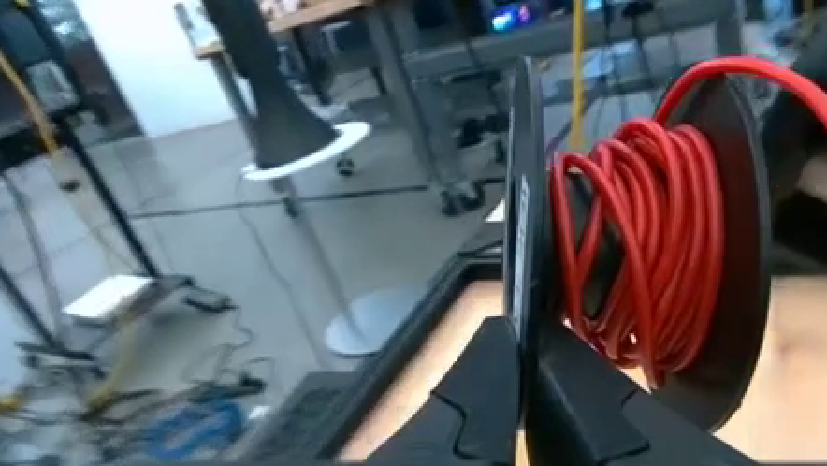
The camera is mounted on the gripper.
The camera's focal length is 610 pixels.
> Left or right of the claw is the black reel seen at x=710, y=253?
right
